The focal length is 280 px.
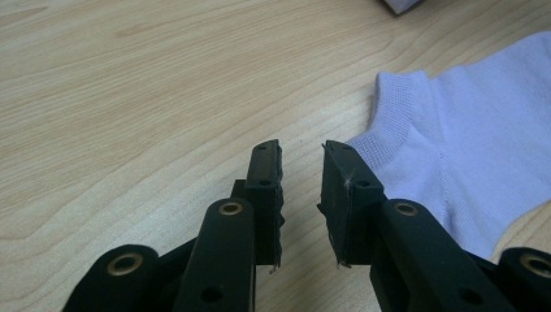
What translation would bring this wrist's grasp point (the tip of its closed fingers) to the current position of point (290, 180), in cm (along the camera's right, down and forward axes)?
(-0.3, 0.5, 2.1)

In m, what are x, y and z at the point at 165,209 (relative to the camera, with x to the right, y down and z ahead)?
(-0.049, 0.025, 0.127)

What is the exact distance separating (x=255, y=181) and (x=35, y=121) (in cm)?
14.4

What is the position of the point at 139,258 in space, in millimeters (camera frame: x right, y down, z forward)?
(-29, 22, 61)

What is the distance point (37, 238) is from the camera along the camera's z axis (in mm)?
121

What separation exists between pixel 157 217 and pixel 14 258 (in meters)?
0.059

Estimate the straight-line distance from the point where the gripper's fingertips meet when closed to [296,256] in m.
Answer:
0.036

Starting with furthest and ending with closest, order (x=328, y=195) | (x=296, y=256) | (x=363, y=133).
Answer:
1. (x=363, y=133)
2. (x=296, y=256)
3. (x=328, y=195)

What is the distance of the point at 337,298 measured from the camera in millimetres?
110

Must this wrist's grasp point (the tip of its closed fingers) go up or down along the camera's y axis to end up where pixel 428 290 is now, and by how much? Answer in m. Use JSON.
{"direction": "down", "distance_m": 0.017}

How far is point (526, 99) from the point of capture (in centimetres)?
15.3

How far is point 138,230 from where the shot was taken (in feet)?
0.403

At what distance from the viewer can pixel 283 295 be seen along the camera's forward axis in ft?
0.362

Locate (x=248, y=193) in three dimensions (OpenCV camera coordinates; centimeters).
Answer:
(-0.7, 1.0, 7.8)

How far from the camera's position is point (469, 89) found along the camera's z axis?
15.6cm

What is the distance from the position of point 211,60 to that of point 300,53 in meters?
0.055

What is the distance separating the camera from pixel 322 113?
0.498ft

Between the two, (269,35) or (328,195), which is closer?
(328,195)

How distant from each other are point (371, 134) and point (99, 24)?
0.188 metres

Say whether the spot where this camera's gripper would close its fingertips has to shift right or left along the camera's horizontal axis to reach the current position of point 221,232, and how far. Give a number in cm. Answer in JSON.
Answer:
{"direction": "left", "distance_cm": 2.3}

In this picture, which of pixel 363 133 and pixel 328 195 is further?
pixel 363 133

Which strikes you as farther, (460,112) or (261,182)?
(460,112)

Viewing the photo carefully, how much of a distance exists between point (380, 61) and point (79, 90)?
17.7cm

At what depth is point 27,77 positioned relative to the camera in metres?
0.165

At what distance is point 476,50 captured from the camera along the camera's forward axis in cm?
17.4

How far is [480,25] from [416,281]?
0.666 ft

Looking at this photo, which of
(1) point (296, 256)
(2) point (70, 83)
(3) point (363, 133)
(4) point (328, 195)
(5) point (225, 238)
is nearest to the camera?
(5) point (225, 238)
